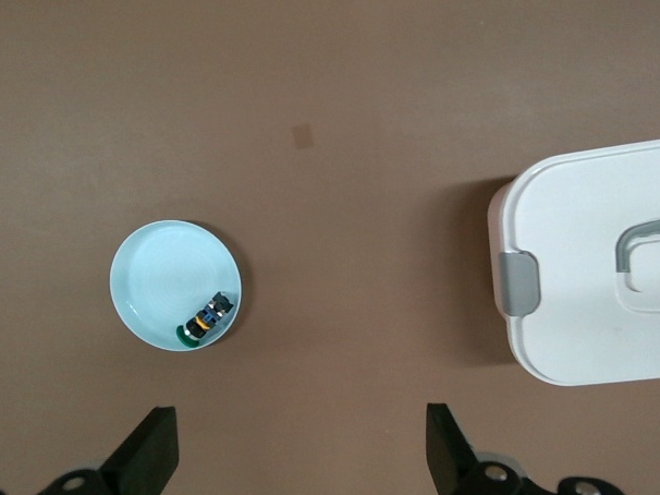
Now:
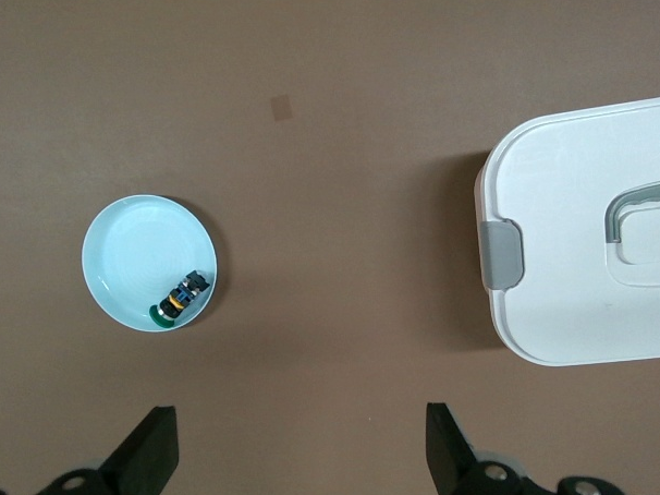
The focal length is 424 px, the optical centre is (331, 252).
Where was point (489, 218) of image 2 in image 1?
[507, 250]
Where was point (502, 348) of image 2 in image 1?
[514, 364]
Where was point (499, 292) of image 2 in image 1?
[516, 318]
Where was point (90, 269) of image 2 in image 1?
[118, 291]
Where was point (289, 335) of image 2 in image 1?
[310, 352]
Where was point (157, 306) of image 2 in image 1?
[183, 327]
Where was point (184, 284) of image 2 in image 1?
[210, 305]
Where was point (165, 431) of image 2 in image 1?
on the gripper
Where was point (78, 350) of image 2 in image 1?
[105, 368]
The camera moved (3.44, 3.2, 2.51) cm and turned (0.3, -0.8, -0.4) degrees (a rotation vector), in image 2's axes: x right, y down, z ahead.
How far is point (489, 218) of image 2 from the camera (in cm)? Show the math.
Same point in image 1: (507, 250)
Lens distortion: small
Corrected for the turn = (507, 250) rotated by (-0.3, 0.8, 0.4) degrees = (514, 253)
Shift in y = 253 - 218 = 35 px
Pixels from centre = 253 - 252 = 1 px
Depth = (focal length * move down - pixels from centre * move ahead) / shift = (424 * 3.2 - 1 * 2.51) / 35 = (1356.8 - 2.51) / 35 = 1354.29 / 35 = 38.7 cm
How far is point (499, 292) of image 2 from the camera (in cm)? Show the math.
Same point in image 1: (516, 318)
Lens distortion: small
Corrected for the turn = (516, 318) rotated by (-0.3, 0.8, 0.4) degrees = (523, 322)
Shift in y = 322 - 292 = 30 px
Pixels from centre = 322 - 252 = 70 px
Depth = (focal length * move down - pixels from centre * move ahead) / shift = (424 * 3.2 - 70 * 2.51) / 30 = (1356.8 - 175.7) / 30 = 1181.1 / 30 = 39.4 cm
